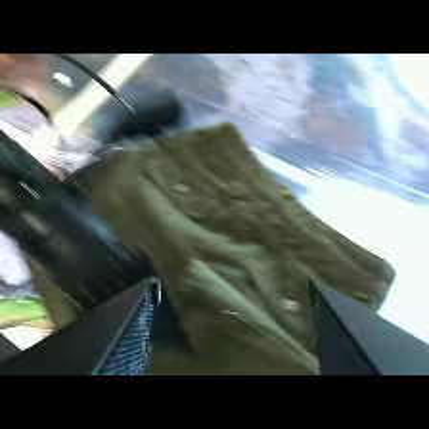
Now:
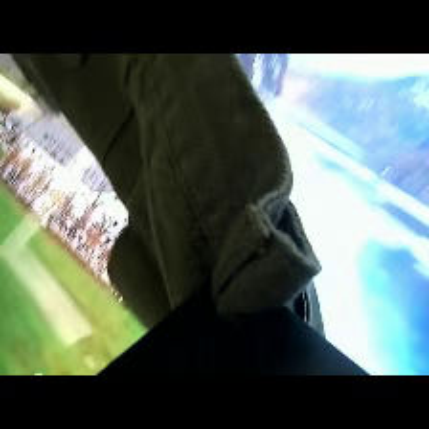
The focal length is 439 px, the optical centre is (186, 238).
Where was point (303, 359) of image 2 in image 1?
on the gripper
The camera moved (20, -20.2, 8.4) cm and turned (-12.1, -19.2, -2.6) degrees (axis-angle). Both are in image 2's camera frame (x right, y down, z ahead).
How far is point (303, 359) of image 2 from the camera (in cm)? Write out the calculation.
Match in image 1: it moves with the camera, so can't triangulate
Estimated depth ≈ 10.4 cm
